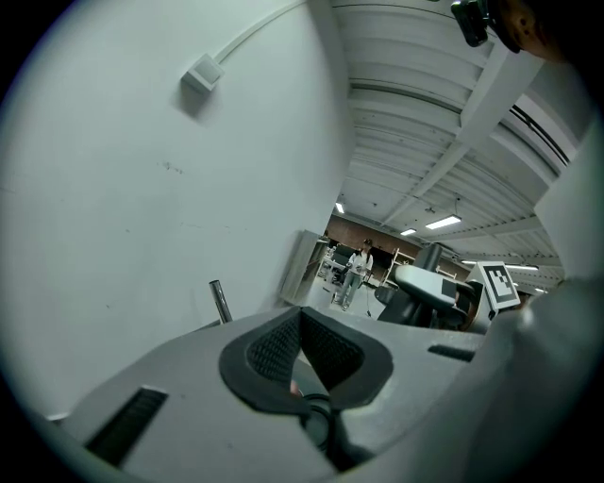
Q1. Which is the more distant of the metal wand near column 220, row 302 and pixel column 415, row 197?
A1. Pixel column 415, row 197.

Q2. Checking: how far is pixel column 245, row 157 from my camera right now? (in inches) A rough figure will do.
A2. 19 in.

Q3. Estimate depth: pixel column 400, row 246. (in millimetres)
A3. 4700 mm.

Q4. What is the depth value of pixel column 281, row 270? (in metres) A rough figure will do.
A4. 1.17 m.

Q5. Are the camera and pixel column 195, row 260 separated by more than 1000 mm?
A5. No.

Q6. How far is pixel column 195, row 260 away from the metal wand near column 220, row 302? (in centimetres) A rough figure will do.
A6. 20 cm.

